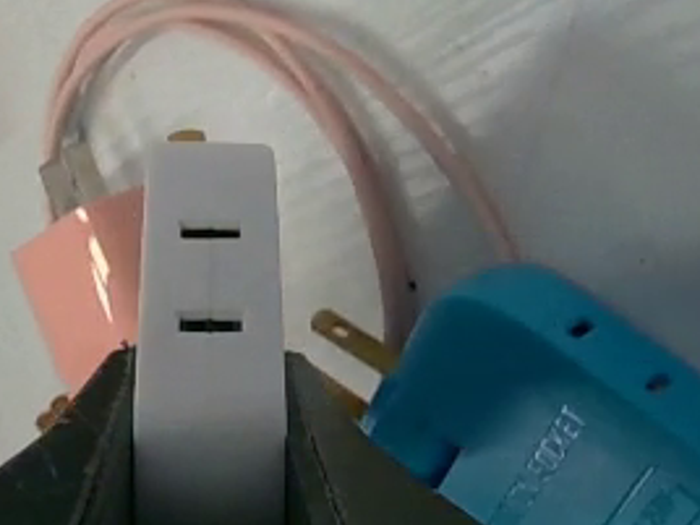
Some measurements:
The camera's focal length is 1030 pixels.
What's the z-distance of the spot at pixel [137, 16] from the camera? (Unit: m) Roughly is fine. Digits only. 0.21
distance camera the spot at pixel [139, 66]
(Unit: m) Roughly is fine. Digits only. 0.22
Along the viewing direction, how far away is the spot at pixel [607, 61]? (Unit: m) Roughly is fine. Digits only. 0.15
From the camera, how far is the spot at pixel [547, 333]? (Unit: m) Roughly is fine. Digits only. 0.15
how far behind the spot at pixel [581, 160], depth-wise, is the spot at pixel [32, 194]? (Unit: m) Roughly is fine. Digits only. 0.11
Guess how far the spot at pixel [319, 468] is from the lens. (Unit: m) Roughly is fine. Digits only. 0.10
